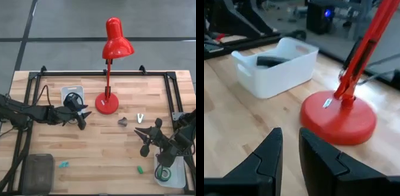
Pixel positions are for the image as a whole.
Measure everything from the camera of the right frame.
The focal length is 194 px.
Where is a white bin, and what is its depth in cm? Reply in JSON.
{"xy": [280, 74], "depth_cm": 43.9}
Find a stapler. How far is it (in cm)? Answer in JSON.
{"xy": [272, 59], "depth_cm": 52.0}
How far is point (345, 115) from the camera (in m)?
0.370
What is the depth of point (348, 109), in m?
0.383
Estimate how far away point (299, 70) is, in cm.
47.7
